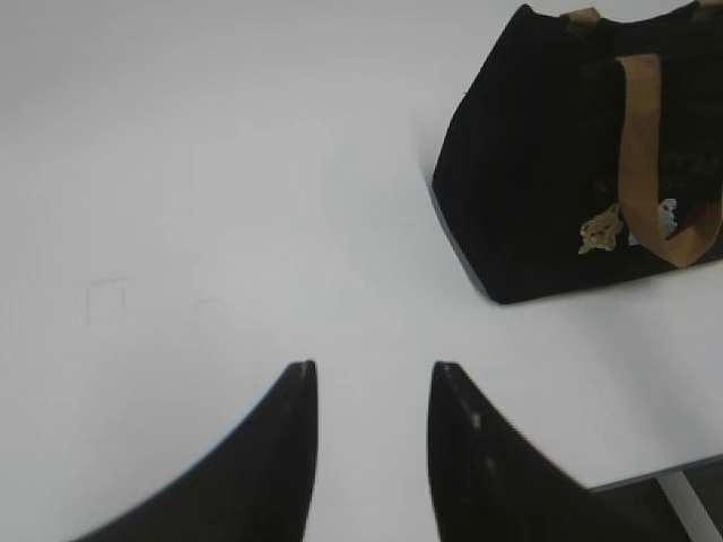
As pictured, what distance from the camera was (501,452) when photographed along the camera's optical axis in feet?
0.27

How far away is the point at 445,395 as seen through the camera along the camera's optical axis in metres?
0.10

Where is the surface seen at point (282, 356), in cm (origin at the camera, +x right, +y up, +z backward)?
(-4.7, -5.8, -31.9)

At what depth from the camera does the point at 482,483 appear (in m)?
0.07

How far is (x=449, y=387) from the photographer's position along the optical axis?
10.3 cm

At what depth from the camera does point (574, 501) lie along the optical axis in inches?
2.77

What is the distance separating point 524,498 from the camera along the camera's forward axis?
0.232ft

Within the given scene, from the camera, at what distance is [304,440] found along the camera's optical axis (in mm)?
100

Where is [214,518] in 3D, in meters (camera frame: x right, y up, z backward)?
(-0.018, -0.031, -0.065)

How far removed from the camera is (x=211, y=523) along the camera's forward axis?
0.06 m

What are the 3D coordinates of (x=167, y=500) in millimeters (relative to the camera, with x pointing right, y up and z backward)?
(-24, -30, -69)

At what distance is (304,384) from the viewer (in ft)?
0.34
